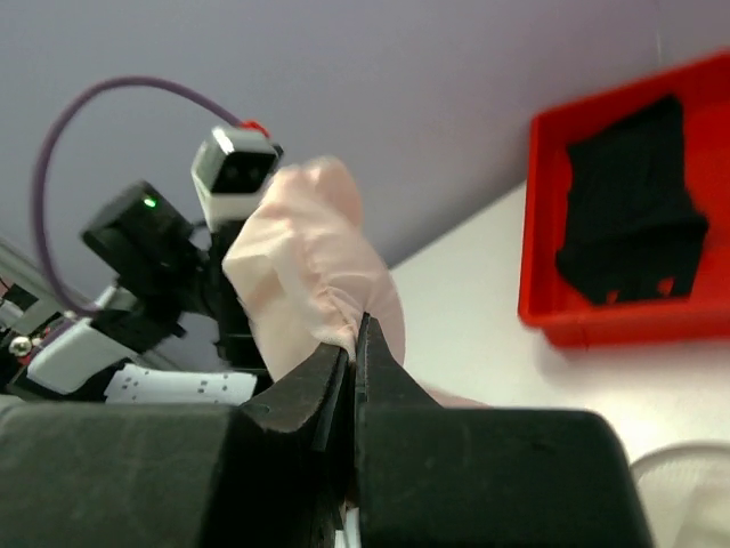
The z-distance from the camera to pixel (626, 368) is 0.477 m.
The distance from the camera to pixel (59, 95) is 0.562 m.
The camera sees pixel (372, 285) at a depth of 0.162 m.
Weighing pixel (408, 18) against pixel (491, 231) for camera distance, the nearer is pixel (408, 18).
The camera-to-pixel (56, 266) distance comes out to 0.678 m.
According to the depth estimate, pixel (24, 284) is 0.673 m from the camera.
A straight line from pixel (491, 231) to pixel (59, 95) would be 0.633 m long.
